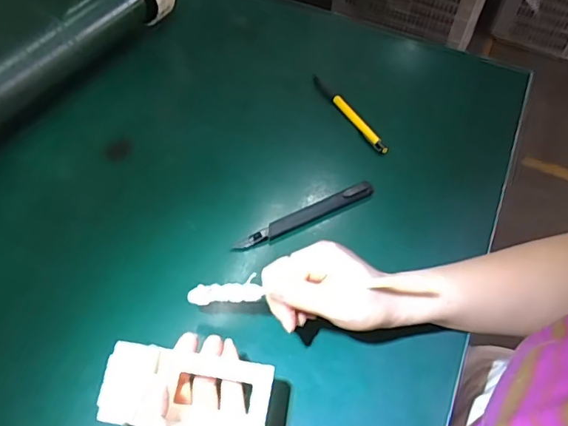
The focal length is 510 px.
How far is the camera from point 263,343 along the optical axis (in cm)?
44.7

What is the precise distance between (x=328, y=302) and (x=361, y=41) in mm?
416

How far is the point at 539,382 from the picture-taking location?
0.289 meters

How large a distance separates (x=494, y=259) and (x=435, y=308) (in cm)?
7.8

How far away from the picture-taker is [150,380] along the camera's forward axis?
1.119 ft

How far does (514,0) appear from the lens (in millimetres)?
1714

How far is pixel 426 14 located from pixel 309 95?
1385mm

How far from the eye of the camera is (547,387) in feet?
0.920

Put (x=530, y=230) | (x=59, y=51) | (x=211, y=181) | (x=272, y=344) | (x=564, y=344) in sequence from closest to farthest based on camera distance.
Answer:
(x=564, y=344) < (x=272, y=344) < (x=59, y=51) < (x=211, y=181) < (x=530, y=230)

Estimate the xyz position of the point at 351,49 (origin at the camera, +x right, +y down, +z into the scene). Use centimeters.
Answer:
(8.9, -21.2, 65.9)

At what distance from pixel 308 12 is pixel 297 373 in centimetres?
49.6

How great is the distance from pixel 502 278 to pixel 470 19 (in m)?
1.613

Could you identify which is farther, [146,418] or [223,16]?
[223,16]

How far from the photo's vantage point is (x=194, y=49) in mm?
683

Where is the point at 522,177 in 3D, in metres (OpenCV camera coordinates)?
(0.753, -0.113, 1.573)

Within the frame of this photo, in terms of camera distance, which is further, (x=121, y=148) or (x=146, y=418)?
(x=121, y=148)

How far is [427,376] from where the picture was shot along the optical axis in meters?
0.418

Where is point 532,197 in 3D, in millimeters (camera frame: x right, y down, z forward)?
(780, -48, 1565)

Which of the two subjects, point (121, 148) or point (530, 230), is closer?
point (121, 148)

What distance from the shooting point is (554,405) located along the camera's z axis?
267mm

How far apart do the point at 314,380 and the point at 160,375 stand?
0.134 meters

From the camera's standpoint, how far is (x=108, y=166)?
56.7 centimetres

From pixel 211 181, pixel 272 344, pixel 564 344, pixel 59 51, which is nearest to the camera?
pixel 564 344
